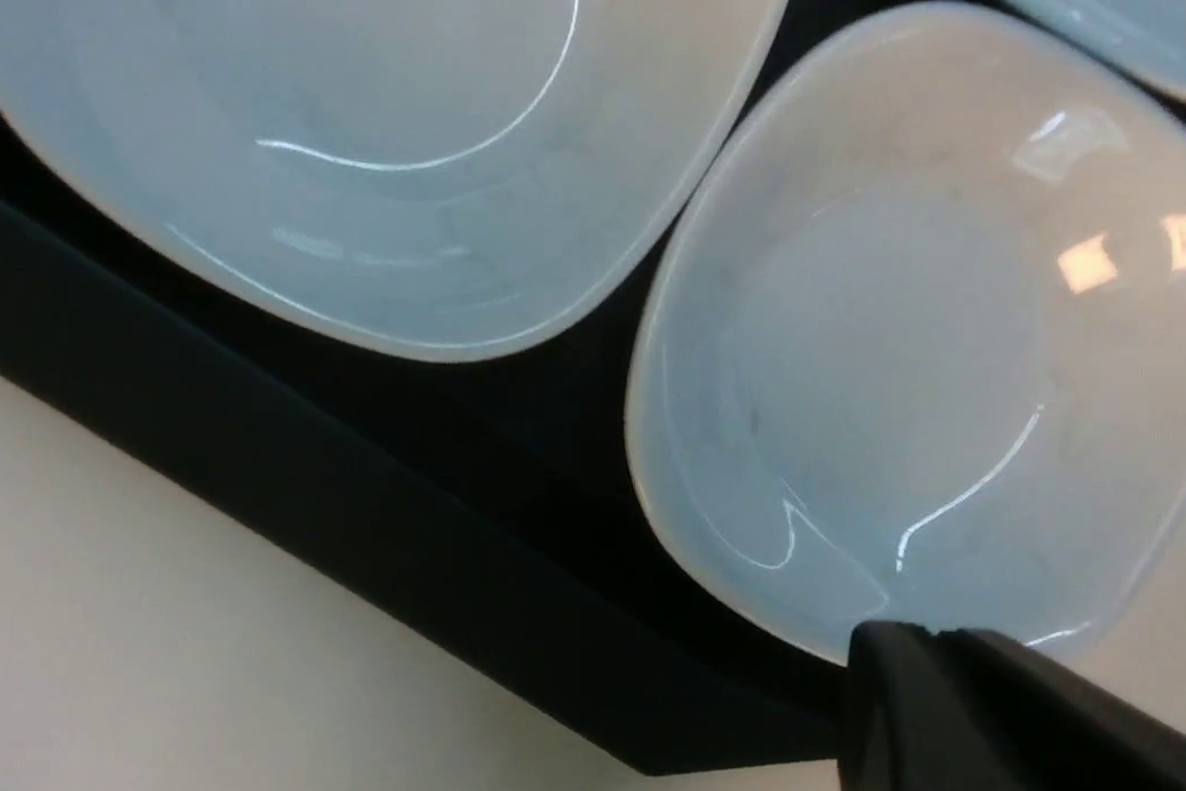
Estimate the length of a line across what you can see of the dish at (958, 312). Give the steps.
Real size ≈ 12.5 cm
Opposite edges: (782, 638), (1094, 63)
Size in pixels = sqrt((1094 - 782)^2 + (638 - 63)^2) = 654 px
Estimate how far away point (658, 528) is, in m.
0.195
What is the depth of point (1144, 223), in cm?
20.9
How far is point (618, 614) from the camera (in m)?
0.204
